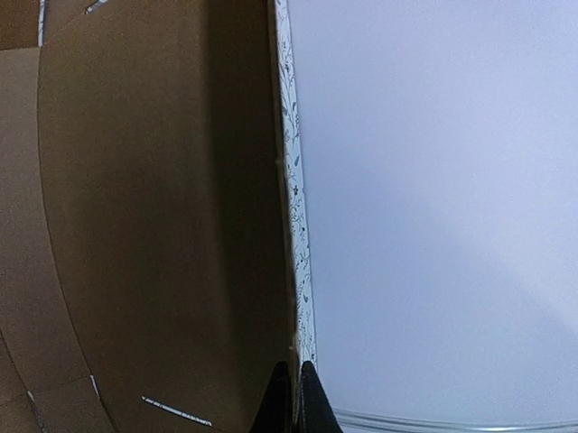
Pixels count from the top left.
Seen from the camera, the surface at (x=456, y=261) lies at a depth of 498 mm.
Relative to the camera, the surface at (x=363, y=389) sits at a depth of 621 mm.
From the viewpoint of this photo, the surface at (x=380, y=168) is 536 mm away.
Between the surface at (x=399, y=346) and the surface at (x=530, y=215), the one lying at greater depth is the surface at (x=399, y=346).
